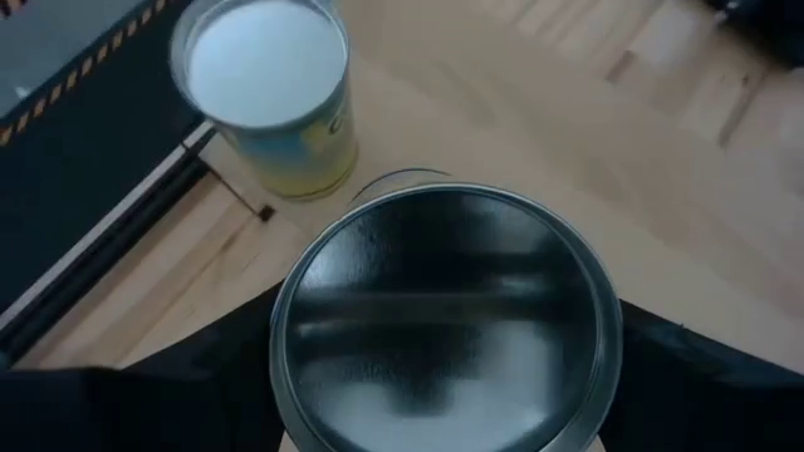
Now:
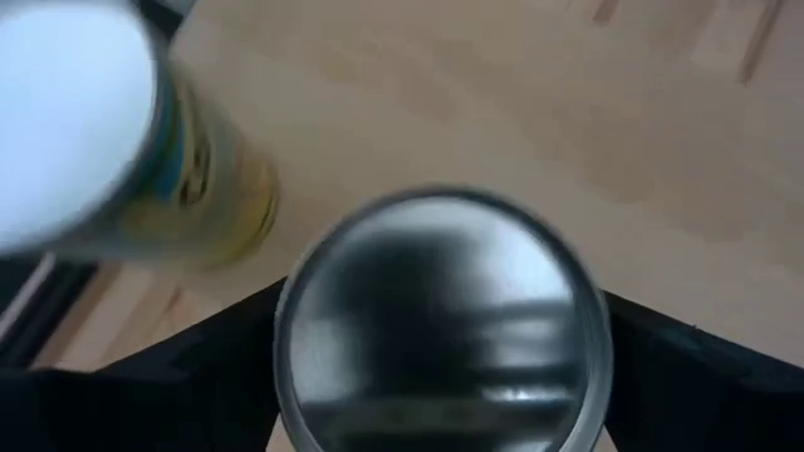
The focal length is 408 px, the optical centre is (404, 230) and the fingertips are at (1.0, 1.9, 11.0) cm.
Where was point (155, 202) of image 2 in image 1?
[323, 128]
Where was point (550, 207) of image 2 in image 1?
[553, 198]
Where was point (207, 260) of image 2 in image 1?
[295, 189]
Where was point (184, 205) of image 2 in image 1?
[329, 136]
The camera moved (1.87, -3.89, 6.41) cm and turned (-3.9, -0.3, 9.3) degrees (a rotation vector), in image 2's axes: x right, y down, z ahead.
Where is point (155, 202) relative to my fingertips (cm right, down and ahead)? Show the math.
Match in image 1: (323, 128)
Lens distortion: small
Without the rotation = (323, 128) rotated by (3.9, 0.3, -9.3) degrees = (306, 113)
Disparity in x = 306 - 155 = 151 px
Pixels from centre = 306 - 404 = -98 px
Depth = (focal length · move right - pixels from centre · move ahead) / disparity = (408 · 1.87 - (-98) · 6.41) / 151 = (762.96 - (-628.18)) / 151 = 1391.14 / 151 = 9.2 cm
Right of the camera = (x - centre x) · depth / focal length = (155 - 404) · 9.2 / 408 = -5.6 cm
Down from the camera = (y - centre y) · depth / focal length = (202 - 230) · 9.2 / 408 = -0.6 cm
Offset = (right, down, depth) - fingertips = (-5.6, -0.6, 9.2) - (1.0, 1.9, 11.0) = (-6.6, -2.5, -1.8) cm
Is that point where the fingertips would close? no
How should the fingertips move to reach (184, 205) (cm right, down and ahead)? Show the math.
Match in image 1: (329, 136)
Lens distortion: small
Without the rotation = (329, 136) rotated by (3.9, 0.3, -9.3) degrees = (313, 120)
Disparity in x = 313 - 184 = 129 px
Pixels from centre = 313 - 404 = -91 px
Depth = (focal length · move right - pixels from centre · move ahead) / disparity = (408 · 1.87 - (-91) · 6.41) / 129 = (762.96 - (-583.31)) / 129 = 1346.27 / 129 = 10.4 cm
Right of the camera = (x - centre x) · depth / focal length = (184 - 404) · 10.4 / 408 = -5.6 cm
Down from the camera = (y - centre y) · depth / focal length = (205 - 230) · 10.4 / 408 = -0.6 cm
Offset = (right, down, depth) - fingertips = (-5.6, -0.6, 10.4) - (1.0, 1.9, 11.0) = (-6.6, -2.5, -0.6) cm
Is that point where the fingertips would close? no
